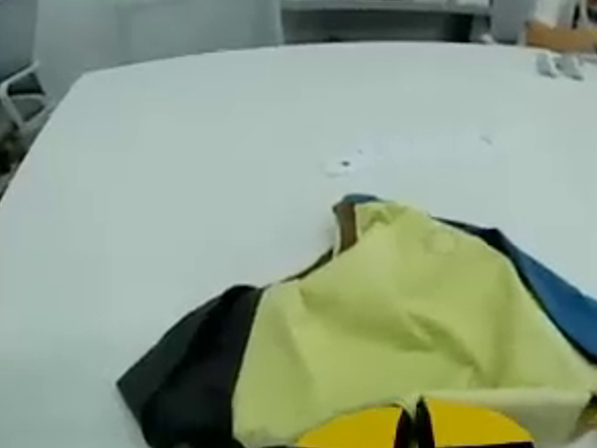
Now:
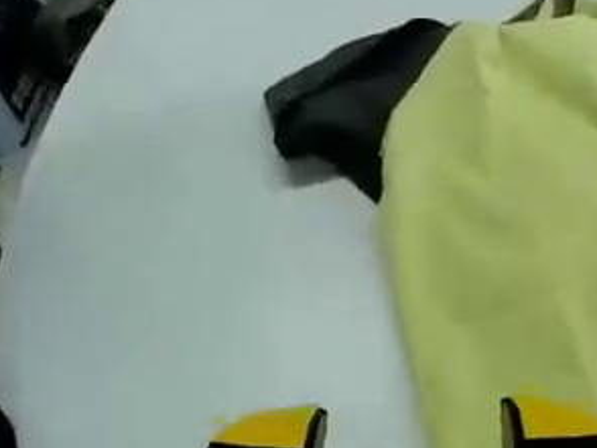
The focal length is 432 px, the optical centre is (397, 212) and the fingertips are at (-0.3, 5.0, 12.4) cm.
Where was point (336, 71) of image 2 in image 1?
[182, 359]
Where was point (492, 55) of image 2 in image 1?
[299, 316]
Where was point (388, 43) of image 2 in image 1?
[212, 321]
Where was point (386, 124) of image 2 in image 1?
[231, 411]
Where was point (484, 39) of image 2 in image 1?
[289, 303]
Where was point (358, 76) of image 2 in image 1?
[195, 361]
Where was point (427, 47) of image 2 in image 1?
[244, 321]
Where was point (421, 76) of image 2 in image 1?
[245, 353]
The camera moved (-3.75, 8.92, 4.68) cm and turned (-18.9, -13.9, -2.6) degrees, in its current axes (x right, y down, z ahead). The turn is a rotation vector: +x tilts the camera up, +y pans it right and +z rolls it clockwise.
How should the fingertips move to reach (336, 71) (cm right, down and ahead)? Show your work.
Match in image 1: (182, 359)
Lens distortion: too large to triangulate
Depth by eye ≈ 25.6 cm
Right of the camera ≈ -3.8 cm
Down from the camera ≈ -8.8 cm
Offset = (right, down, depth) - fingertips = (-3.8, -8.8, 25.6) - (-0.3, 5.0, 12.4) = (-3.5, -13.8, 13.2) cm
Between the fingers? no
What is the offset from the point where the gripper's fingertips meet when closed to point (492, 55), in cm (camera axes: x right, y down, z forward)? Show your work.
Match in image 1: (299, 316)
Lens distortion: too large to triangulate
Depth by eye ≈ 26.3 cm
Right of the camera ≈ 6.2 cm
Down from the camera ≈ -10.2 cm
Offset = (right, down, depth) - fingertips = (6.2, -10.2, 26.3) - (-0.3, 5.0, 12.4) = (6.5, -15.2, 13.9) cm
Between the fingers? no
